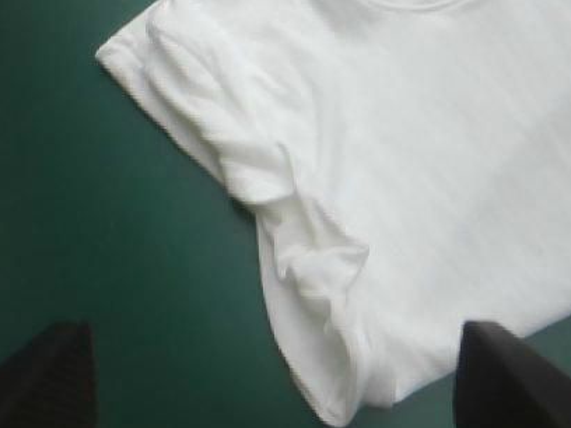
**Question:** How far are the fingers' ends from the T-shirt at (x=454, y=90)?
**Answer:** 32.0 cm

